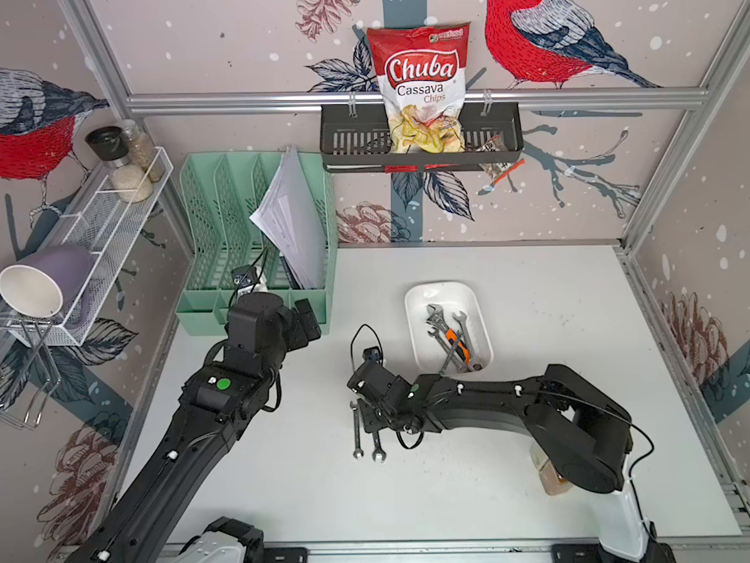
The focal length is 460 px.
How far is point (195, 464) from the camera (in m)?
0.473
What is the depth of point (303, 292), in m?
1.041
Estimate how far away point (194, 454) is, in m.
0.475
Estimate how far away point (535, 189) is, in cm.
118.4
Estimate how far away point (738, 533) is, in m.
0.789
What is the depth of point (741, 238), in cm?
91.8
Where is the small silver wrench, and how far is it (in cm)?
(357, 453), 87.7 cm
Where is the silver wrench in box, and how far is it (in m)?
(451, 350), 1.014 m
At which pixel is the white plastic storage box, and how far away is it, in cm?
(450, 331), 103.9 cm
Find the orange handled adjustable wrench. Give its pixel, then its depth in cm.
(435, 316), 107.0 cm
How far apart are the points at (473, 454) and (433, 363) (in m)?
0.213
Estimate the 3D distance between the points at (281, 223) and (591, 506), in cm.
71.8
